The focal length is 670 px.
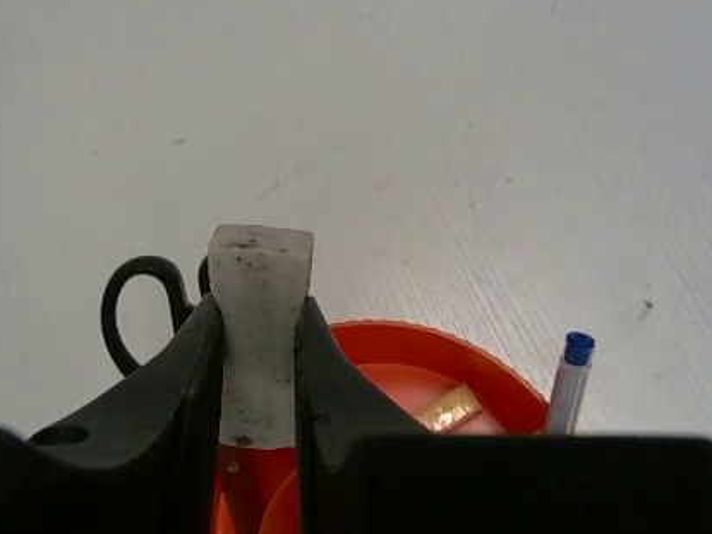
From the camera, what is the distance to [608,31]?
377mm

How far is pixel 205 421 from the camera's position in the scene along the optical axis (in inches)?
3.72

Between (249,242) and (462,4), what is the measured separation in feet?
1.022

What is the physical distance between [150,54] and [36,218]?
0.406 ft

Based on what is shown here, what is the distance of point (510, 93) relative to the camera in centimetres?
37.1

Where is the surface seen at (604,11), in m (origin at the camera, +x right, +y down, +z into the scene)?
(0.138, -0.142, 0.381)

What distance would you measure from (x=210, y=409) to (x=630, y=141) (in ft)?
1.029

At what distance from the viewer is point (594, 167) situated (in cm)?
35.3

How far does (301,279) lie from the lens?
134mm

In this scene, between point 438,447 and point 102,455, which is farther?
point 102,455

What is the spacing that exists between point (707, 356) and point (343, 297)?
168 mm

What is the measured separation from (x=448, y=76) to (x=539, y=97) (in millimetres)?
50

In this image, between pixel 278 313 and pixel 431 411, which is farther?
pixel 431 411

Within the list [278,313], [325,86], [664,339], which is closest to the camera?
[278,313]

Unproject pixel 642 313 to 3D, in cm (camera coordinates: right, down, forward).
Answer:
(13.3, 2.1, 32.9)

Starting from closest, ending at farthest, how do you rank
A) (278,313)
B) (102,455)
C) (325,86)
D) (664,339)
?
(102,455), (278,313), (664,339), (325,86)

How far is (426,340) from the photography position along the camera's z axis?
9.81 inches

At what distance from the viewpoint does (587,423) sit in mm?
315

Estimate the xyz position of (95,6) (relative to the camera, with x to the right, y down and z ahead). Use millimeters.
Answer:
(-172, -173, 422)

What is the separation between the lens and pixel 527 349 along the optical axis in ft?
1.078

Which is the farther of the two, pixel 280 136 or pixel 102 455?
pixel 280 136

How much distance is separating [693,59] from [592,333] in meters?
0.161

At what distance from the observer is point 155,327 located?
349 mm
